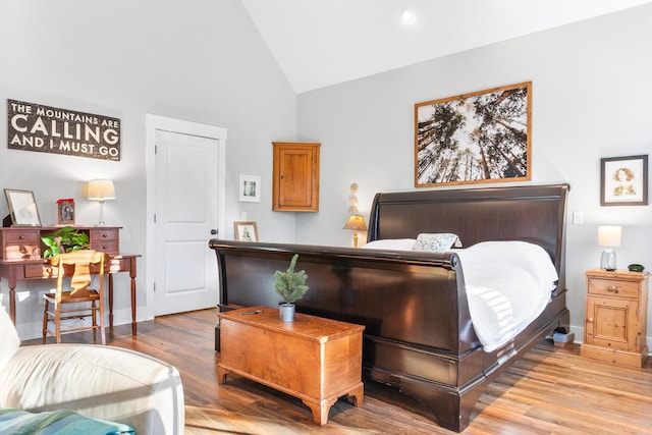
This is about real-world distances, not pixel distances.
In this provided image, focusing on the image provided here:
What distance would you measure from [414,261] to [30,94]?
12.6ft

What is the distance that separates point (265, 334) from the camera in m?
2.60

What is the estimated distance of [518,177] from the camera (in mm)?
4434

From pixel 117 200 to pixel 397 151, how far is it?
3.22 m

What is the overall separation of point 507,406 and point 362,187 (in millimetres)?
3520

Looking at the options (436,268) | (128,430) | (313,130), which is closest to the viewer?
(128,430)

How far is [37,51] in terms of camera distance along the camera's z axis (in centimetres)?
408

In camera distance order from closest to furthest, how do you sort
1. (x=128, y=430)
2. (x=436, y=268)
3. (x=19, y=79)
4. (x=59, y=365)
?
(x=128, y=430) → (x=59, y=365) → (x=436, y=268) → (x=19, y=79)

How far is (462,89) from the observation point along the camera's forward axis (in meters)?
4.88

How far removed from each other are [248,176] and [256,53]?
5.49 feet

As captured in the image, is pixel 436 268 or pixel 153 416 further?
pixel 436 268

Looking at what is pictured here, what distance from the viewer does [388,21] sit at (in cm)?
505

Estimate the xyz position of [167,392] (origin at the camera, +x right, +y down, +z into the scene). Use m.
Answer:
(-0.46, 0.51, 1.28)

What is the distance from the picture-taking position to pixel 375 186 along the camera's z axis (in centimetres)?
561

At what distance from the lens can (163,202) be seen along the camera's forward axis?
5059 millimetres

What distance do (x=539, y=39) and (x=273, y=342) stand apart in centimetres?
386

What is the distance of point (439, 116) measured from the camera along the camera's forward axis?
5.04 m

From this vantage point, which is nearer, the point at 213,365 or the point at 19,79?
the point at 213,365

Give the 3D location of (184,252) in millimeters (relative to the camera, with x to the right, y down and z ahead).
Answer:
(-1682, 413, 5277)

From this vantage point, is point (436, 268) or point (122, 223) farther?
point (122, 223)

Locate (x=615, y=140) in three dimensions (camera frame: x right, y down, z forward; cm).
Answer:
(256, -68, 391)

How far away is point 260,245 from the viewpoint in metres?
3.28

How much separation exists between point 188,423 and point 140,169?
10.5 ft
